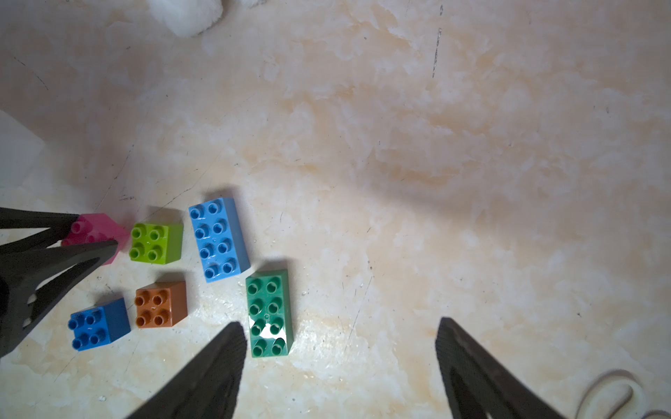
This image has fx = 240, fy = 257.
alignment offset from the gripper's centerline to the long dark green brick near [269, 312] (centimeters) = left 5.7, down 7.5
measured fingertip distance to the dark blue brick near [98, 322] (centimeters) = 24.6
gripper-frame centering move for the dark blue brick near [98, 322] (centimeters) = left 21.3, down 9.2
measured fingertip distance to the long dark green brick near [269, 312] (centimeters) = 12.2
